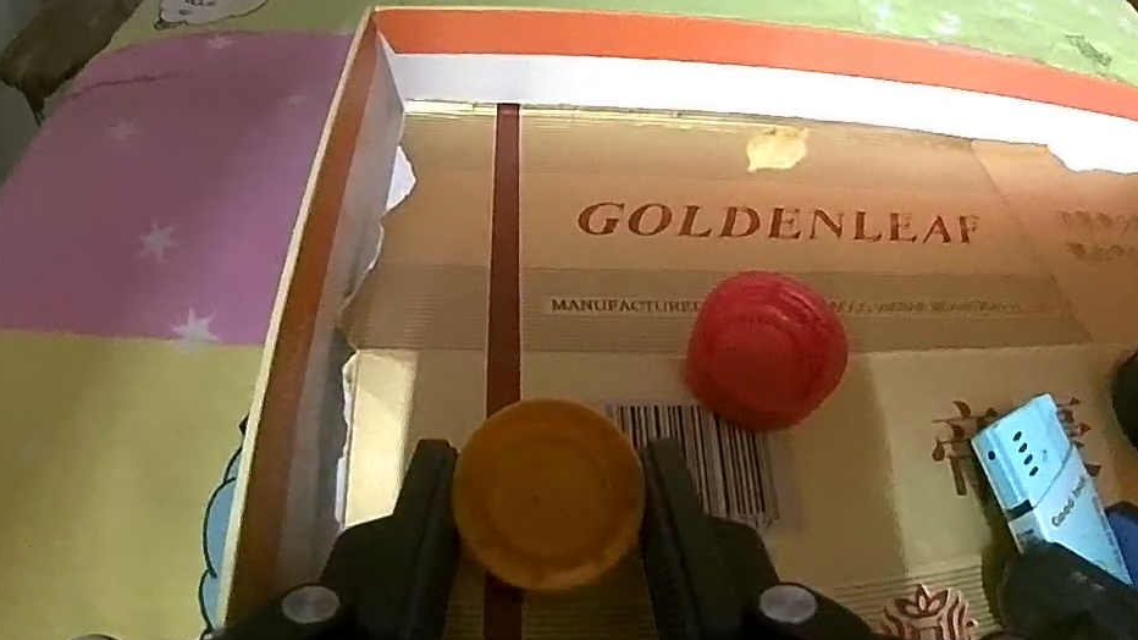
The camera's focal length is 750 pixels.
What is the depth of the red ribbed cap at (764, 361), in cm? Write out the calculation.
Actual span ≈ 3.0 cm
Edge pixels: (744, 429), (790, 277)
Apparent span = √((790 - 744)² + (429 - 277)²) = 159 px
Distance from the camera = focal length × actual span / apparent span = 750 × 3.0 / 159 = 14.2 cm
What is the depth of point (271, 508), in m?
0.106
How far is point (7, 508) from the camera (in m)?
0.117
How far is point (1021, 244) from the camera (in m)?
0.182
